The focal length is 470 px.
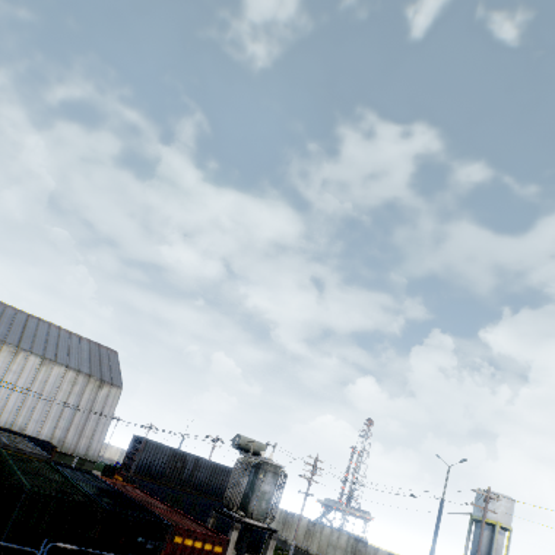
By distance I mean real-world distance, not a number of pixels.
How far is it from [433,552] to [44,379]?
154 feet

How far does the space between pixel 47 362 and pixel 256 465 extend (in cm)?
4241

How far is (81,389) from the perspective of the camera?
55.9 m

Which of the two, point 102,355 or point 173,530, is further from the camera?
point 102,355

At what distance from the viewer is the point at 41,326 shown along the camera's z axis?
6338 cm

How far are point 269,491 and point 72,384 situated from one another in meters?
42.6

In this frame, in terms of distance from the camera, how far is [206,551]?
16.7 m

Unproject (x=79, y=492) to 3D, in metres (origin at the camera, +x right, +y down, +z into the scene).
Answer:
(-7.78, 8.62, 17.45)

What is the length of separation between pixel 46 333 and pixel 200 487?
36.4 meters

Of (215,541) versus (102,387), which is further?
(102,387)

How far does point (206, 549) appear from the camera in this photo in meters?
16.7

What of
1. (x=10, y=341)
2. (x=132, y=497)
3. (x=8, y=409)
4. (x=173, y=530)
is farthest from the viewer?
(x=10, y=341)

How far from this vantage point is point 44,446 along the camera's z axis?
130ft

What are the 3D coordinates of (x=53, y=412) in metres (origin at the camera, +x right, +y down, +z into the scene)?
(-26.01, 16.20, 52.87)

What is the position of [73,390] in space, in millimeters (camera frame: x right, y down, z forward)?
(-24548, 14209, 55263)

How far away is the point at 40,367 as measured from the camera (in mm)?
54120

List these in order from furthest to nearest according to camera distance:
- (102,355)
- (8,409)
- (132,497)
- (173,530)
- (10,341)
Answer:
(102,355) > (10,341) > (8,409) > (132,497) > (173,530)

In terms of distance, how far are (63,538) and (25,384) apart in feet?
145

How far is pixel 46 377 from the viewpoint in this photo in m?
54.0

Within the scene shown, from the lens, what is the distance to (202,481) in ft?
120

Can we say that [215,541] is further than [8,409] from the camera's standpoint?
No

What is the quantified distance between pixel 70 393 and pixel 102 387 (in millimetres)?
3894

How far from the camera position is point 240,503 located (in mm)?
21006
